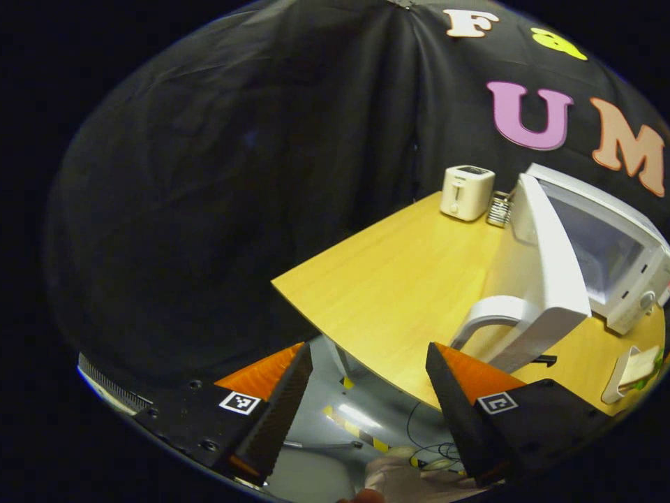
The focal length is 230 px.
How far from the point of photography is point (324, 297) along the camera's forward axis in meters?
0.402

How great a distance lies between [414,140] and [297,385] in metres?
1.013

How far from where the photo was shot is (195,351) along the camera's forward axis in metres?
0.675

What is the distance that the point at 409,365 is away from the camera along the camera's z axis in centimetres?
27.0

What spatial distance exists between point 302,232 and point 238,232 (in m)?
0.209

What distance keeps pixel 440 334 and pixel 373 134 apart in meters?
0.758

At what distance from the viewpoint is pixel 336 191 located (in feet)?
2.279

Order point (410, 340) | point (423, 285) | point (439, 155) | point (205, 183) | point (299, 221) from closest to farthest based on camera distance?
point (410, 340)
point (423, 285)
point (205, 183)
point (299, 221)
point (439, 155)

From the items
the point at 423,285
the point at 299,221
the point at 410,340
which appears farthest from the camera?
the point at 299,221

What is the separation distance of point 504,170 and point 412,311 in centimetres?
72.8

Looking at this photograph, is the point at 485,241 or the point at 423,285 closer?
the point at 423,285

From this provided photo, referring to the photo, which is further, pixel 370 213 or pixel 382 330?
pixel 370 213

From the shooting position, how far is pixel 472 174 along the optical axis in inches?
21.24

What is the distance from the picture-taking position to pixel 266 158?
20.63 inches

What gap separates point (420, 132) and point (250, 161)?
2.325ft

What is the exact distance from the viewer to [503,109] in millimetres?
466

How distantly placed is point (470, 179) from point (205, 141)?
72.2cm

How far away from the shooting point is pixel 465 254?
0.472m

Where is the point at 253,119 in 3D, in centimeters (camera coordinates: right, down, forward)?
(-22.2, -37.1, 44.3)

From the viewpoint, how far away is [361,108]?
579 millimetres

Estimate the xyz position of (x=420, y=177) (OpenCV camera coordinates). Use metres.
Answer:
(0.372, -0.380, 0.895)

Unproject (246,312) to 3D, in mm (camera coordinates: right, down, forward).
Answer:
(-323, 242, 729)
